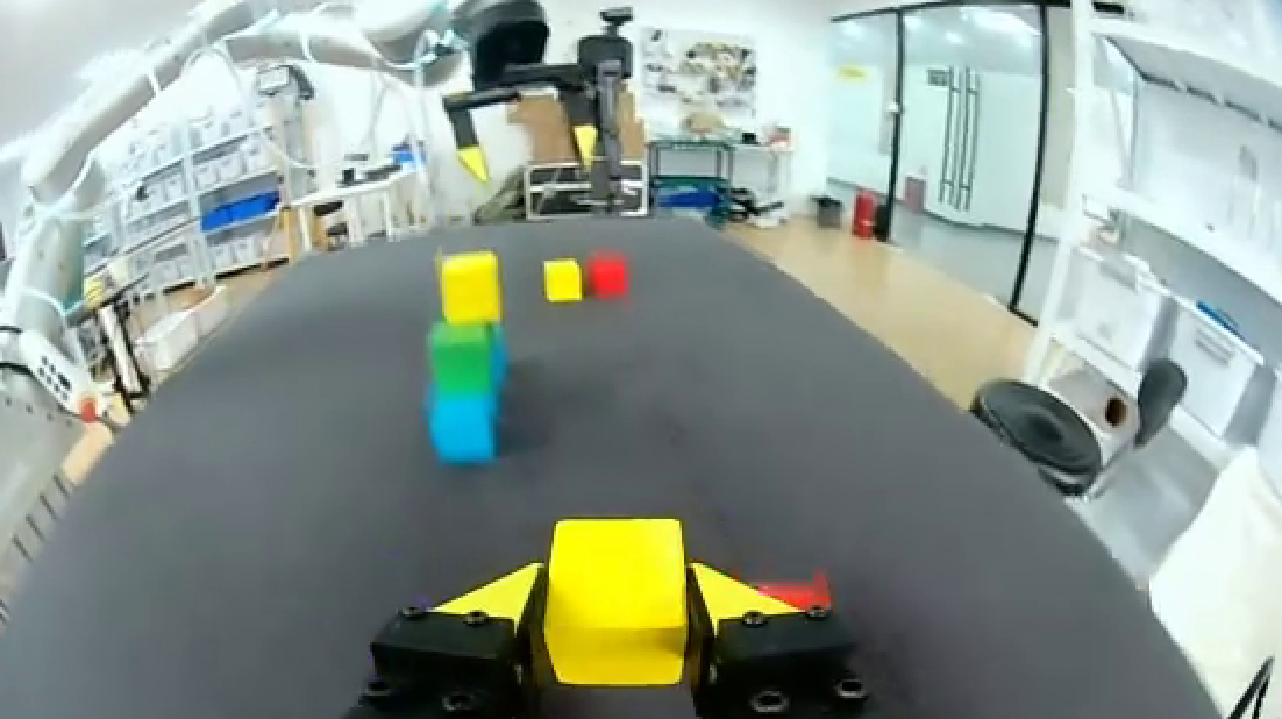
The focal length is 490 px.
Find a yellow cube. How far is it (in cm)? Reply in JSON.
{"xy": [466, 275], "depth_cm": 25.3}
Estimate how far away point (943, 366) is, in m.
2.009
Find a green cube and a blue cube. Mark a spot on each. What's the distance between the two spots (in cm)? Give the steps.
Green cube: at (461, 368), depth ≈ 24.6 cm
Blue cube: at (461, 419), depth ≈ 24.1 cm
Offset across the image ≈ 2.7 cm
Depth offset = 24.6 - 24.1 = 0.5 cm
Distance = √(offset across the image² + depth offset²) = √(2.7² + 0.5²) = 2.7 cm
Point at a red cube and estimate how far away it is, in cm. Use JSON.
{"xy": [606, 268], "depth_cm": 45.2}
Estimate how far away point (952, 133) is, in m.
2.952
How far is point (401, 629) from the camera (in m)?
0.069
